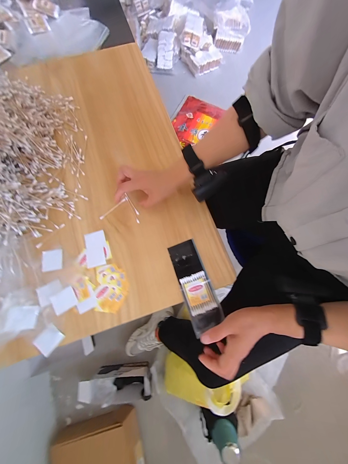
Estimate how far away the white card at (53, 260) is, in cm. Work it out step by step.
Endpoints: (52, 249), (52, 271)
Actual size ≈ 4.5 cm
Size in the image = 271 - 249 = 22 px
Focal length ≈ 170 px
Depth = focal length · actual size / size in the image = 170 · 4.5 / 22 = 34.8 cm
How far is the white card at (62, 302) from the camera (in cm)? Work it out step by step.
Endpoints: (52, 307), (75, 294)
Actual size ≈ 5.2 cm
Size in the image = √((75 - 52)² + (307 - 294)²) = 26 px
Depth = focal length · actual size / size in the image = 170 · 5.2 / 26 = 34.0 cm
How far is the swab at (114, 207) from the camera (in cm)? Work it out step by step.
Endpoints: (99, 219), (125, 198)
Actual size ≈ 7.5 cm
Size in the image = √((125 - 99)² + (219 - 198)²) = 33 px
Depth = focal length · actual size / size in the image = 170 · 7.5 / 33 = 38.6 cm
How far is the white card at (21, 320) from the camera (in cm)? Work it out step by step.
Endpoints: (5, 320), (37, 320)
Actual size ≈ 5.9 cm
Size in the image = 37 - 5 = 32 px
Depth = focal length · actual size / size in the image = 170 · 5.9 / 32 = 31.3 cm
